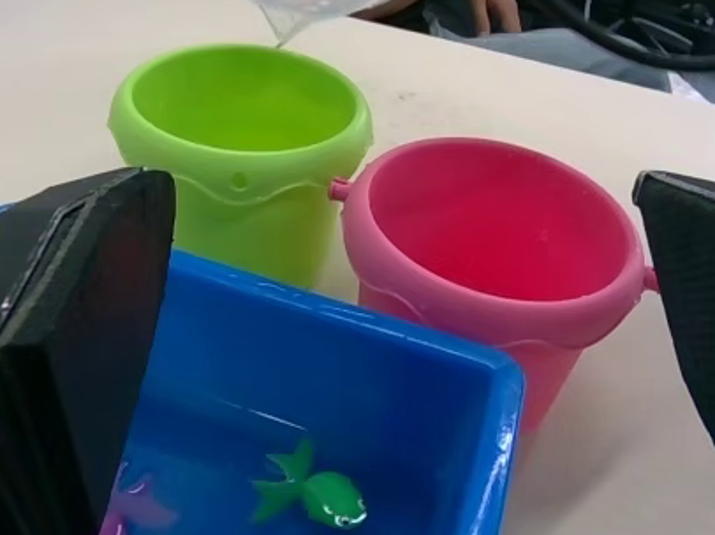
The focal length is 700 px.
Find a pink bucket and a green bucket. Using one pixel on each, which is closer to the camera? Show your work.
Pink bucket: pixel (483, 241), depth ≈ 29.7 cm
Green bucket: pixel (252, 127), depth ≈ 34.9 cm
Depths: 29.7 < 34.9
Closer: pink bucket
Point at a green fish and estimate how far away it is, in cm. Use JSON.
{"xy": [331, 500], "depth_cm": 22.4}
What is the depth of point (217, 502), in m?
0.231
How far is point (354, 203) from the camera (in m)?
0.245
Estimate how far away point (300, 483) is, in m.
0.233
